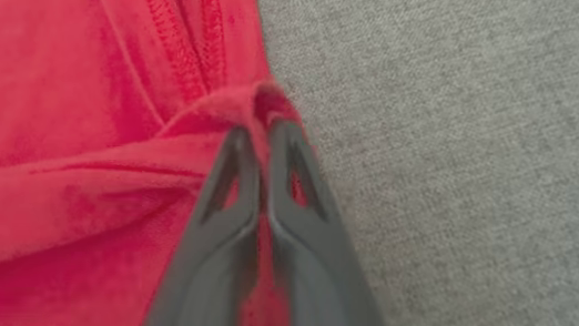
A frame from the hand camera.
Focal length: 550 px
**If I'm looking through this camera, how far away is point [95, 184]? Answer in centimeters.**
12.0 centimeters

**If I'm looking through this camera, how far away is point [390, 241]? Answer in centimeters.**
12.0 centimeters

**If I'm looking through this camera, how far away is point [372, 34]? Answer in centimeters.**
13.9 centimeters

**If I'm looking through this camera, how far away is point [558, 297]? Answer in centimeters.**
11.1 centimeters

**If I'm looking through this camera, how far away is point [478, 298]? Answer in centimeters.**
11.3 centimeters

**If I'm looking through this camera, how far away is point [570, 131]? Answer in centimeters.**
12.2 centimeters

